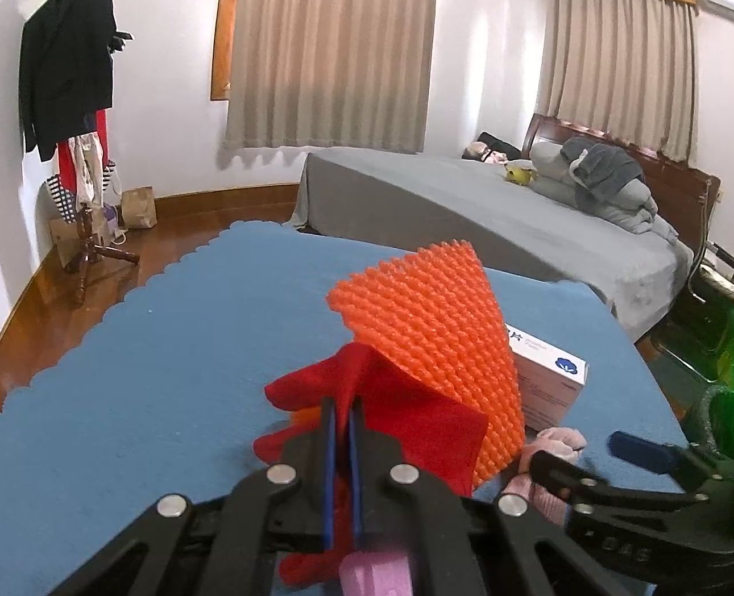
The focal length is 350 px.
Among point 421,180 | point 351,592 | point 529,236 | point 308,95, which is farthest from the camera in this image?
point 308,95

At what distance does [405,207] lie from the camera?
1249 millimetres

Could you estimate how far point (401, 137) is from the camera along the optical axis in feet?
8.52

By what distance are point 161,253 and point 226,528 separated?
6.230 feet

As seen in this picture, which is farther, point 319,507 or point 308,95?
point 308,95

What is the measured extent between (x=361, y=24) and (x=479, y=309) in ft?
8.75

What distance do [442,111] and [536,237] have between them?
7.802 feet

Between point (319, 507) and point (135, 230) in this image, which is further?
point (135, 230)

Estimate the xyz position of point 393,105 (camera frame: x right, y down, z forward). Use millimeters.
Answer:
(223, -1495, 2418)

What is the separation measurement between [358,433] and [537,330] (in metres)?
0.32

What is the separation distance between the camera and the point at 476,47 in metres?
2.55

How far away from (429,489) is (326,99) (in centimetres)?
254.8

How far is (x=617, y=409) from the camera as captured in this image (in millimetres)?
248

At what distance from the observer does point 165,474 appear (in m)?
0.16

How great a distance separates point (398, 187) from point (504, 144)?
2.26 metres

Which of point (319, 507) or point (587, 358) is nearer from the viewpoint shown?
point (319, 507)

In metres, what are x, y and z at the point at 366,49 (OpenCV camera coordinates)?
(0.031, -1.823, 2.085)

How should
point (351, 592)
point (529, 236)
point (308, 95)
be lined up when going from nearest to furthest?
point (351, 592) → point (529, 236) → point (308, 95)

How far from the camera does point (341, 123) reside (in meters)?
2.30

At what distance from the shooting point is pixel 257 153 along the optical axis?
85.79 inches

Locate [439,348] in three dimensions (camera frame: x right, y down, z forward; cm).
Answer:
(3.7, 2.5, 17.4)

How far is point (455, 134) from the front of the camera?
292.5 cm

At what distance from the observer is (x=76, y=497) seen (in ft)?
0.41
